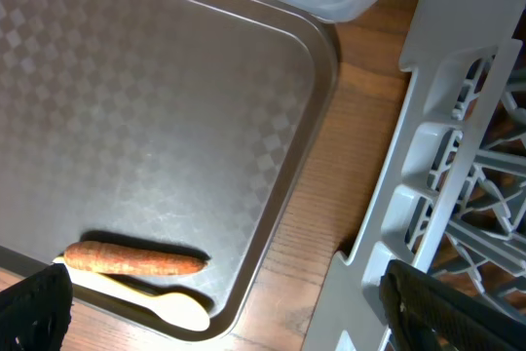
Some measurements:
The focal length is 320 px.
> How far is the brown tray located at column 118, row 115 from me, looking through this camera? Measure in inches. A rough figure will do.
roughly 11 inches
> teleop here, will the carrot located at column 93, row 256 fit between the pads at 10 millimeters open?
no
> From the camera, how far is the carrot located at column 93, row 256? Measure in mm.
roughly 275 millimeters
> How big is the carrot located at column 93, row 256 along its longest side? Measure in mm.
roughly 119 millimeters
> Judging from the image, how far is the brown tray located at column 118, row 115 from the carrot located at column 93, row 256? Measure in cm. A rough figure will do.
roughly 12 centimeters
